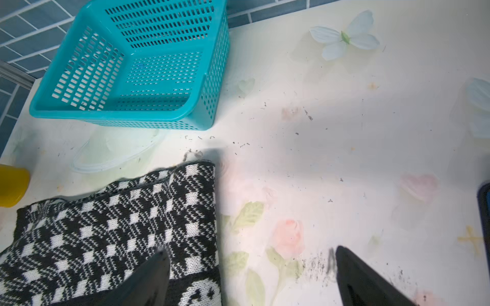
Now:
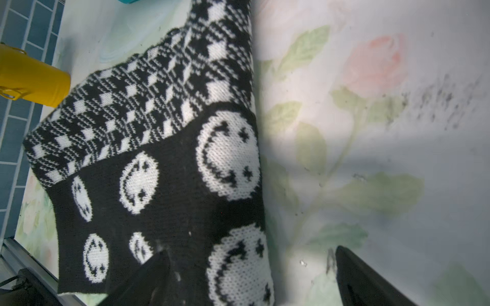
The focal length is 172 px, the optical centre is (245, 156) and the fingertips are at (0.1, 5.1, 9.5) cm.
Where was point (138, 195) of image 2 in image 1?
out of view
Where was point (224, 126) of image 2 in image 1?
[197, 293]
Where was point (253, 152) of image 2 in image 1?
[217, 302]
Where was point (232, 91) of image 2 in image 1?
[203, 262]
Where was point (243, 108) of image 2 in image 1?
[210, 270]
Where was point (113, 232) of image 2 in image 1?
out of view
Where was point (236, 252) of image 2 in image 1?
out of view
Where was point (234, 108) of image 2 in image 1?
[204, 276]
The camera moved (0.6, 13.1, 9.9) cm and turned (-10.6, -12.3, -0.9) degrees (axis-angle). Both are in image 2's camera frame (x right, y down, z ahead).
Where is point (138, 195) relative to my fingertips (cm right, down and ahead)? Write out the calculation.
Match in image 1: out of view, so can't triangulate
Depth ≈ 20.2 cm
Right of the camera ≈ -12.6 cm
Down from the camera ≈ 4.3 cm
Offset = (right, down, depth) - fingertips = (-12.6, 4.3, 20.2) - (0.1, 5.1, 9.5) = (-12.7, -0.8, 10.7) cm
Is that point where the fingertips would close? no
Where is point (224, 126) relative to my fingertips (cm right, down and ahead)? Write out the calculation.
Match in image 1: (197, 293)
Lens distortion: small, but non-square pixels can throw off triangulation
Depth ≈ 13.5 cm
Right of the camera ≈ -1.6 cm
Down from the camera ≈ -2.2 cm
Offset = (right, down, depth) - fingertips = (-1.6, -2.2, 13.5) - (0.1, 5.1, 9.5) = (-1.7, -7.3, 4.0) cm
Is that point where the fingertips would close? no
